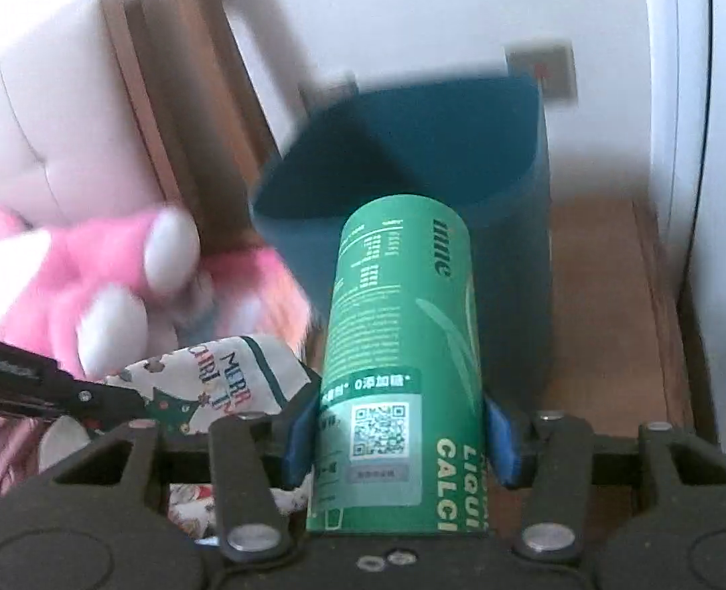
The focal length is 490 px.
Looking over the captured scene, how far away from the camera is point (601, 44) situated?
47.8 cm

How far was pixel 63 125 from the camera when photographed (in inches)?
24.29

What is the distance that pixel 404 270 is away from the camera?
129 millimetres

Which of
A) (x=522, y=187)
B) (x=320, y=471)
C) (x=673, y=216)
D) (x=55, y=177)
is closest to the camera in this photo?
(x=320, y=471)

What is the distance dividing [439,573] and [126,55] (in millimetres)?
695

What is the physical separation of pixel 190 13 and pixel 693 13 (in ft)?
1.850

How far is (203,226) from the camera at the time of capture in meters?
0.749

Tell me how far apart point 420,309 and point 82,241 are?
674mm

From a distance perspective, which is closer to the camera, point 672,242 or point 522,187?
point 522,187

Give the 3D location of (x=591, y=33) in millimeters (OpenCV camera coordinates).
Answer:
(262, -306, 474)

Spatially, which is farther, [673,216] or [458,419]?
[673,216]

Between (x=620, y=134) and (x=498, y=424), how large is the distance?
0.598 metres

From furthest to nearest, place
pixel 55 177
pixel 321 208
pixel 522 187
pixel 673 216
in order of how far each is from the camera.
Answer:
pixel 55 177
pixel 673 216
pixel 321 208
pixel 522 187

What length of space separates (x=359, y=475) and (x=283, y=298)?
2.020 feet

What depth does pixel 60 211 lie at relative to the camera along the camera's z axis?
726 millimetres

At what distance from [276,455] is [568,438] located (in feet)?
0.180

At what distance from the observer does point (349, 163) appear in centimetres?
48.6

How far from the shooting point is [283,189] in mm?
411

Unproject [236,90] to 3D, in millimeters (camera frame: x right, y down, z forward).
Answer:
(-161, -252, 565)

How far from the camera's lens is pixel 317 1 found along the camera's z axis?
1.758 feet

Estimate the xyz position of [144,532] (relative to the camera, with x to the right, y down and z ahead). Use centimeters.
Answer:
(-3.0, 3.1, 5.6)

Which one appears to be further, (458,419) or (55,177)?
(55,177)

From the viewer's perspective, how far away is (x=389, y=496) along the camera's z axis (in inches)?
3.66
